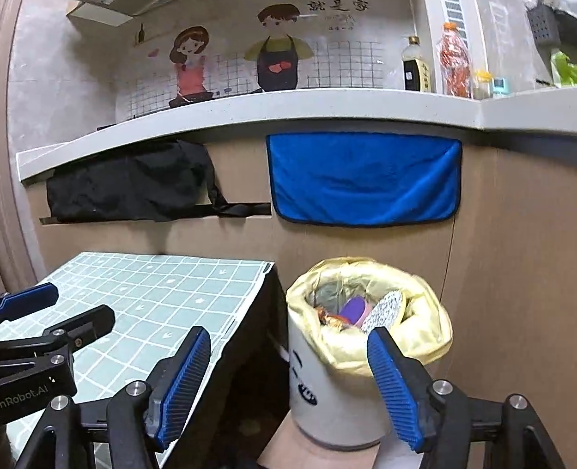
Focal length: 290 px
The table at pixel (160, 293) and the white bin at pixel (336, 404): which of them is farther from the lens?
The table

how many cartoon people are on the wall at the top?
there are two cartoon people on the wall.

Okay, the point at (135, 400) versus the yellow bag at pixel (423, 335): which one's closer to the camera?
The point at (135, 400)

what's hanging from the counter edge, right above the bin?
a blue cloth with dark edging

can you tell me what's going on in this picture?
a robot gripper with blue pads is in front of a lined trash bin beside a checkered table, with cloths hanging from a counter and bottles on top of it.

